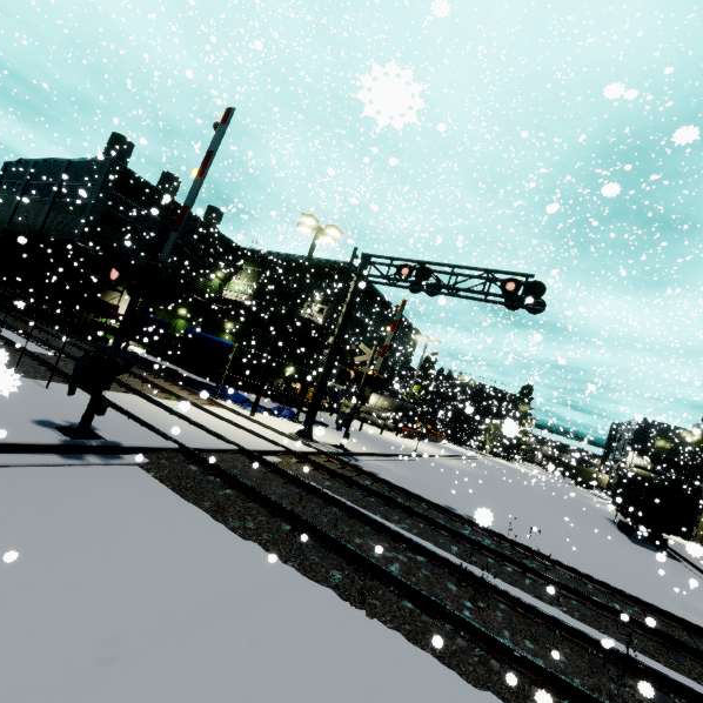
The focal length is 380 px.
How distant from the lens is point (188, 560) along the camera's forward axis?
5.09 meters

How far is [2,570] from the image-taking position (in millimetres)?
3793

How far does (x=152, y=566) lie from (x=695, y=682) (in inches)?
376

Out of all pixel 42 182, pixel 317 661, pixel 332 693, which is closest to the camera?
pixel 332 693

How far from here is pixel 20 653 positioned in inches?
119

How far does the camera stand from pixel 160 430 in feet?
31.1

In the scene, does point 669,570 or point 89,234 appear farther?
point 89,234

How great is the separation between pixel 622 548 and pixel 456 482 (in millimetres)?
8214

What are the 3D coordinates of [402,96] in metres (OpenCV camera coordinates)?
(0.11, -0.53, 0.79)

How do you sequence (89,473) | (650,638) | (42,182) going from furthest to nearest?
(42,182) > (650,638) > (89,473)

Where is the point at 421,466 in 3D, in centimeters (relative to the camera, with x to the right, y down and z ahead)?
(430, 709, 2317)

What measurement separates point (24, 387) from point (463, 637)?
11.4m

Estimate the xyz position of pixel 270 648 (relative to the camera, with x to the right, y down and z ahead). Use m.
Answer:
(-0.88, 3.22, 4.03)

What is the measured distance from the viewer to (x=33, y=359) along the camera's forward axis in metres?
13.3

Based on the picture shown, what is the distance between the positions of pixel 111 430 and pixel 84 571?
5.08 m

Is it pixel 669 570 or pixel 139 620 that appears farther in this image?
pixel 669 570

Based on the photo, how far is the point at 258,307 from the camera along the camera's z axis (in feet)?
125

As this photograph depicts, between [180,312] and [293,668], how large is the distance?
120 feet

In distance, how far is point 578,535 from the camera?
58.9ft

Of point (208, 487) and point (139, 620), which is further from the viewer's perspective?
point (208, 487)

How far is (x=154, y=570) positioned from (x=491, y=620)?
5.41 m

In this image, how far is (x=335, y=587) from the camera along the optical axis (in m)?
5.69

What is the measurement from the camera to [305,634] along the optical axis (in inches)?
175
